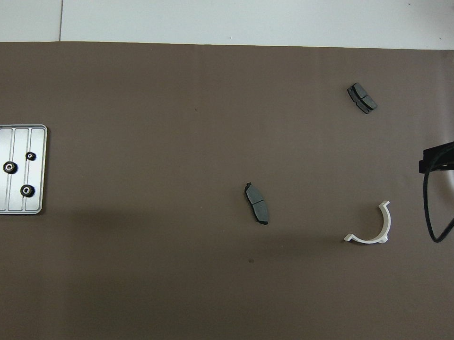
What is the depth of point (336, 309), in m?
0.833
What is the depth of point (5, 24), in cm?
93.8
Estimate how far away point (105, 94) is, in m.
0.905
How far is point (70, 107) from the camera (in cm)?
89.7
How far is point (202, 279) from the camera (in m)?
0.845
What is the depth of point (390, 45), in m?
0.936
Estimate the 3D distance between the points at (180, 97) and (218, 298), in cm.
54.8
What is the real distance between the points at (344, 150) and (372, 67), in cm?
26.1
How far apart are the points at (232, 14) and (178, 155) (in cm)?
45.1
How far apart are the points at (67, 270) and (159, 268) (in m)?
0.239
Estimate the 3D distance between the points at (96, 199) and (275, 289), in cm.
52.7
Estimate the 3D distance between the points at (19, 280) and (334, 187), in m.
0.860
